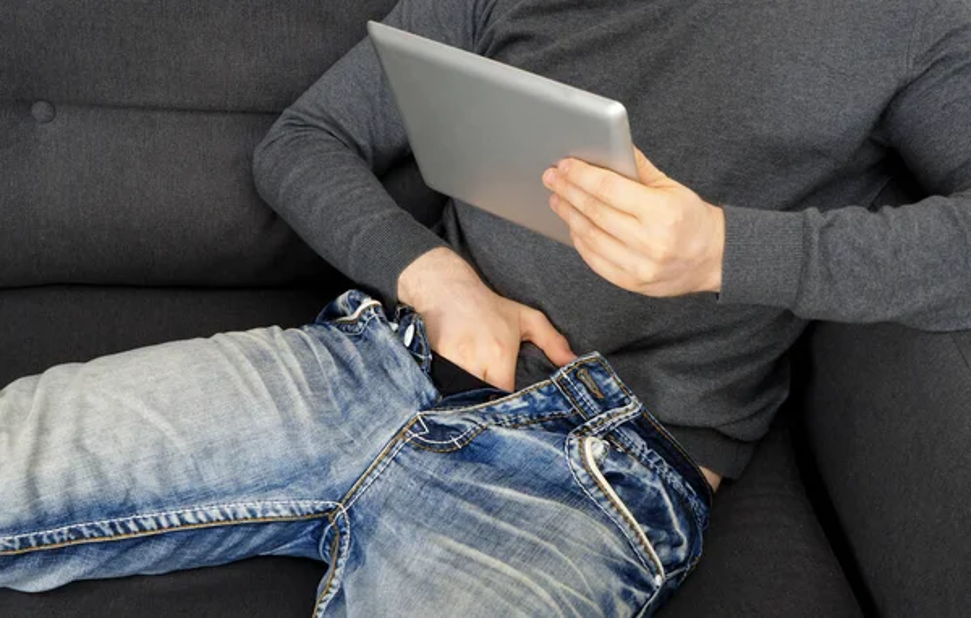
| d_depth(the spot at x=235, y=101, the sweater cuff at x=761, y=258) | 0.36 metres. |
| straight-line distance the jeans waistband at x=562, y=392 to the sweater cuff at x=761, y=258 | 0.20 metres. |
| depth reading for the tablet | 1.20 metres. |
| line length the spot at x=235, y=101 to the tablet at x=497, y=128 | 0.45 metres. |
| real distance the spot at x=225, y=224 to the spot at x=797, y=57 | 0.60 metres. |
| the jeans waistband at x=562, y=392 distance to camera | 1.27 metres. |
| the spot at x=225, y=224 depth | 1.56 metres. |
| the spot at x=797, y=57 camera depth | 1.29 metres. |
